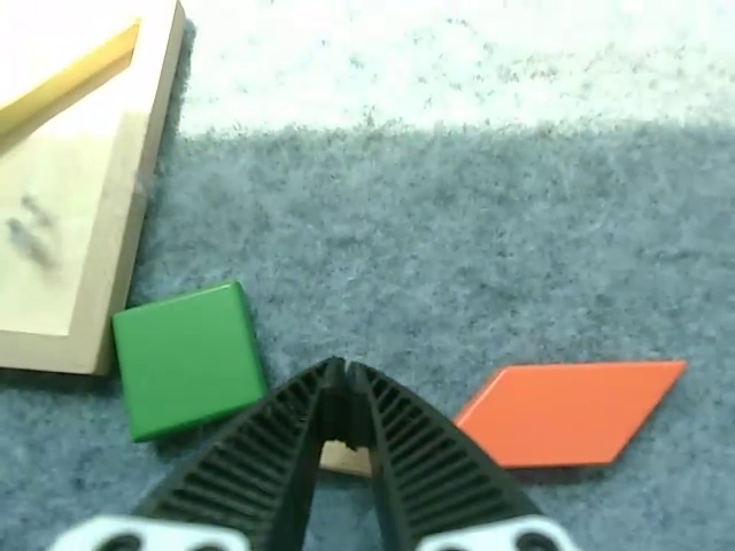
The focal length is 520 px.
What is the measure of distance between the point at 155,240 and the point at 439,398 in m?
0.095

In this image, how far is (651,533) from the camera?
5.24 inches

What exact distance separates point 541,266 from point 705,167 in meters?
0.061

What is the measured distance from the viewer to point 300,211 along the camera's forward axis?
155 mm

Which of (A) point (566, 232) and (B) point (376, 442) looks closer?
(B) point (376, 442)

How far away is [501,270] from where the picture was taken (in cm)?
15.1

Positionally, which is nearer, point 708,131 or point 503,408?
point 503,408

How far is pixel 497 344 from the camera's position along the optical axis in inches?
5.75

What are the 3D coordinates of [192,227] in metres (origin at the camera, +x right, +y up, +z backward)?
(-0.056, 0.014, -0.155)

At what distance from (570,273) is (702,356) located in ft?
0.137

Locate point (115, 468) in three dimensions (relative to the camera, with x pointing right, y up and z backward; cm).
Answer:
(-7.1, -5.1, -13.9)

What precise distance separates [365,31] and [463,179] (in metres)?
0.061

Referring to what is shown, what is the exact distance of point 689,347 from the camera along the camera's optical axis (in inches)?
5.71

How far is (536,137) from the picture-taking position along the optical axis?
0.161 metres

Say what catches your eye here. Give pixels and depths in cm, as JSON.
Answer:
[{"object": "green square", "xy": [184, 357], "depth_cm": 13.6}, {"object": "orange parallelogram", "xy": [570, 410], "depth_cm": 13.3}]

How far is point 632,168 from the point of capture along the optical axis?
158 mm

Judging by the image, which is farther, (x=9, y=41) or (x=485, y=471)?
(x=9, y=41)

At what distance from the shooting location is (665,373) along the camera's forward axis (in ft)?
0.444
